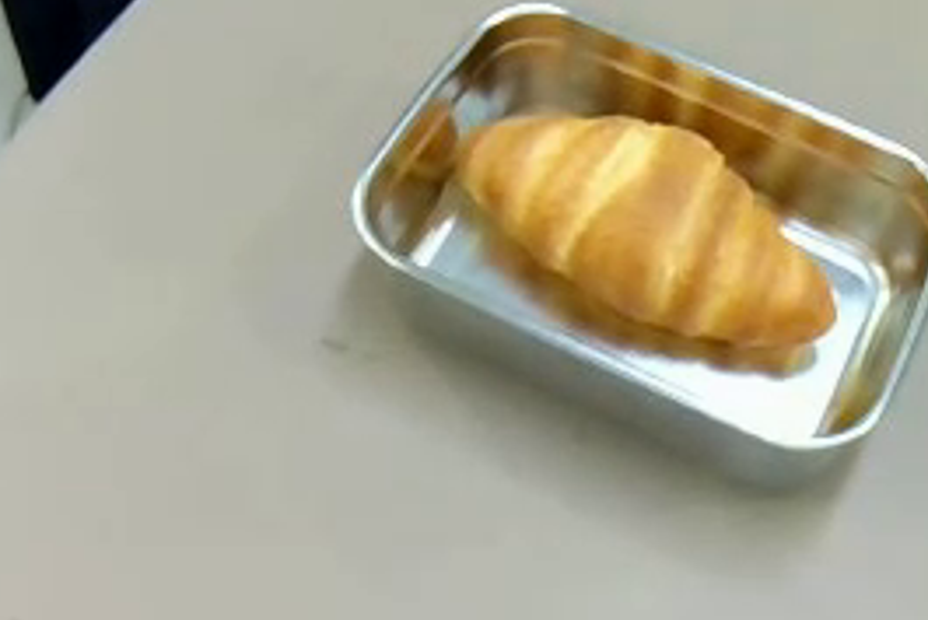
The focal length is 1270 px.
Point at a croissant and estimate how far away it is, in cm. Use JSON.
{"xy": [628, 208], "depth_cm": 42.9}
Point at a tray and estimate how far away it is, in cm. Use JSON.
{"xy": [863, 201], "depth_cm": 45.2}
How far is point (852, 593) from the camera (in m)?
0.411
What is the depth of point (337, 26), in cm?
51.2
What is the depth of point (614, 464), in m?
0.426
